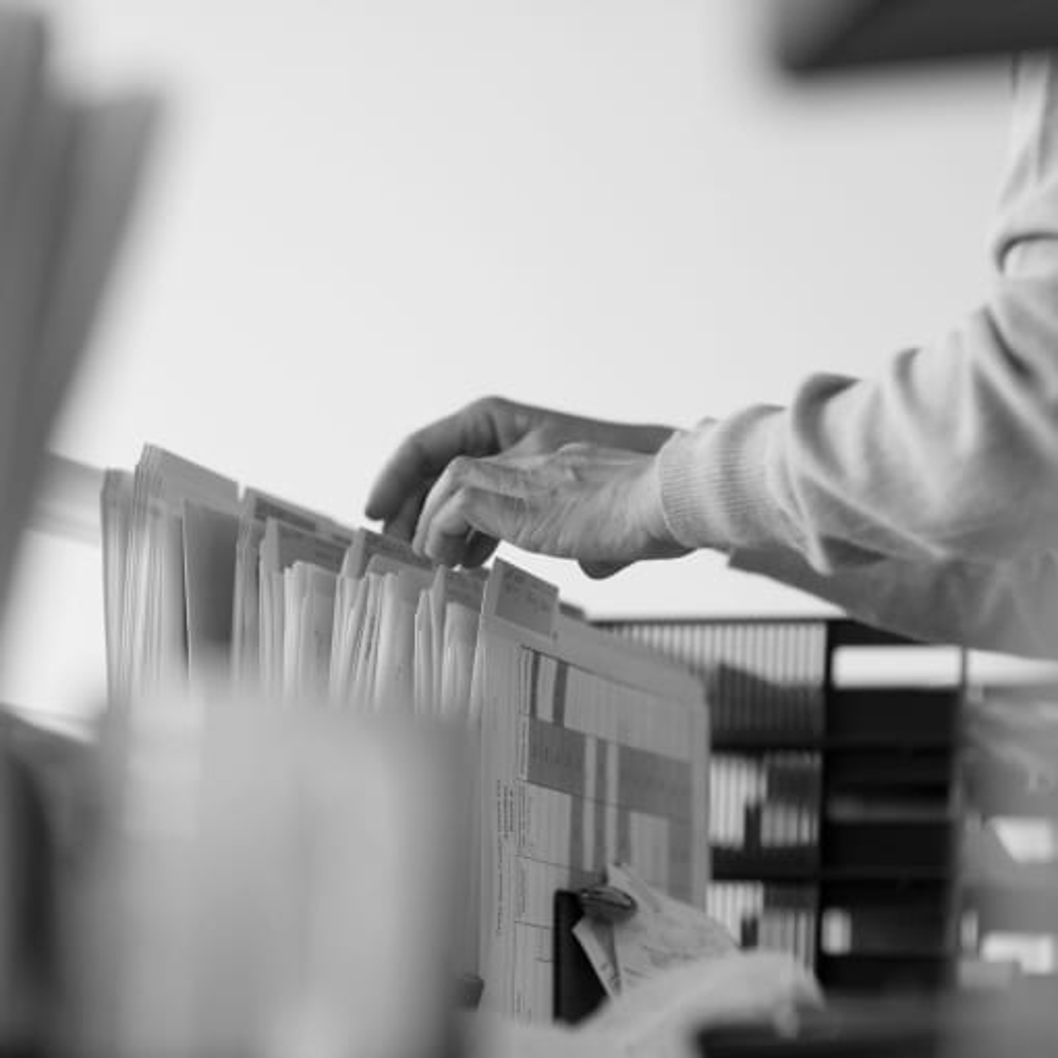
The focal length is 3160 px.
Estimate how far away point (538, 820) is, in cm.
193.6
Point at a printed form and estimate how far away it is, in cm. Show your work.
Location: (577, 778)
Endpoints: (548, 1019), (586, 625)
Apparent span = √((586 - 548)² + (1019 - 625)²) = 396 px
Physical span ≈ 25.0 cm
Distance from the camera = focal length × physical span / apparent span = 3160 × 25.0 / 396 = 199.5 cm
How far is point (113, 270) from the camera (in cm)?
120.6
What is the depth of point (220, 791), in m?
1.095
